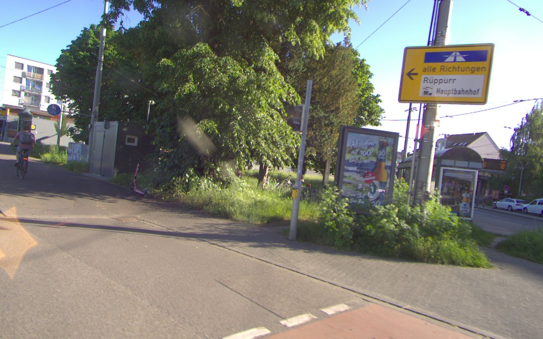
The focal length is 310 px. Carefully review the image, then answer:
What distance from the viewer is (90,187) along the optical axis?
35.6 feet

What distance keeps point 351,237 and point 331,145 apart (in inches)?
367

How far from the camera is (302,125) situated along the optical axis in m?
6.85

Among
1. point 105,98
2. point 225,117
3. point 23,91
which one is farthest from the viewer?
point 23,91

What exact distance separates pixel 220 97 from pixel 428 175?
599 centimetres

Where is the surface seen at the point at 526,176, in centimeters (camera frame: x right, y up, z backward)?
(3709, -95, -4568)

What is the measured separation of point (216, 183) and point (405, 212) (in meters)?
6.83

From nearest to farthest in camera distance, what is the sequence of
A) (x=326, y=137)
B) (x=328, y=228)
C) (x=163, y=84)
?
(x=328, y=228) → (x=163, y=84) → (x=326, y=137)

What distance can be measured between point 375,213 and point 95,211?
6.70 metres

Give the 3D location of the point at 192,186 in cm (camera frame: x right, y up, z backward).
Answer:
(-260, -54, -998)

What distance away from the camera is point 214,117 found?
10.2 m

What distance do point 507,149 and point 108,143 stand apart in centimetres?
5536

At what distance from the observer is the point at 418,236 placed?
6.72m

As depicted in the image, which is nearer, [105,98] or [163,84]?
[163,84]

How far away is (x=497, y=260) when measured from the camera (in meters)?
6.71

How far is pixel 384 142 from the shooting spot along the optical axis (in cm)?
724

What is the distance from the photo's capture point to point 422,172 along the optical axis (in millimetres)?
7350

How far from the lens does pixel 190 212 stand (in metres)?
8.62

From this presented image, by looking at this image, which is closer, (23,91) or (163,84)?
(163,84)

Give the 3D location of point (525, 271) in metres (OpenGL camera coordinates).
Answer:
(4.91, -1.91, -6.05)

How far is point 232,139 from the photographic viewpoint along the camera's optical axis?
9123mm

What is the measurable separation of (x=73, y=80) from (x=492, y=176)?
59894 mm

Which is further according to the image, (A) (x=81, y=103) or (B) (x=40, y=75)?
(B) (x=40, y=75)
